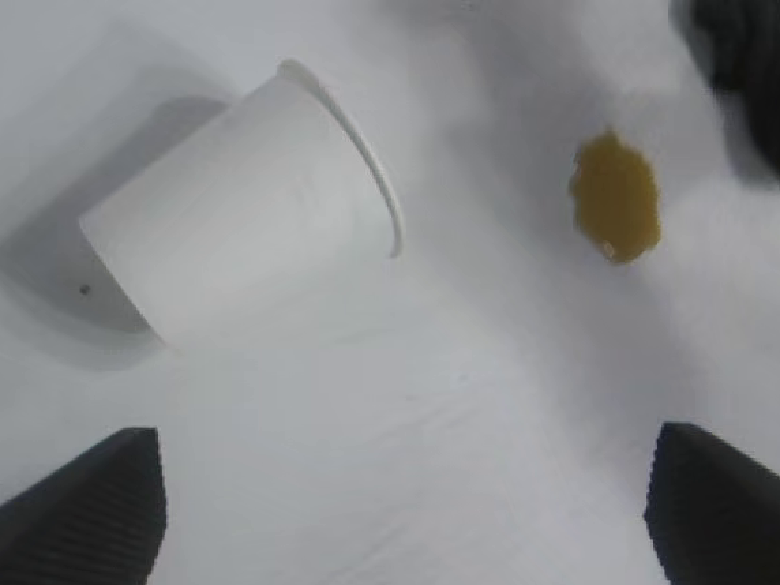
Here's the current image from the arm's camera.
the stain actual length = 0.055 m
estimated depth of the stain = 0.289 m
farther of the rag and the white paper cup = the rag
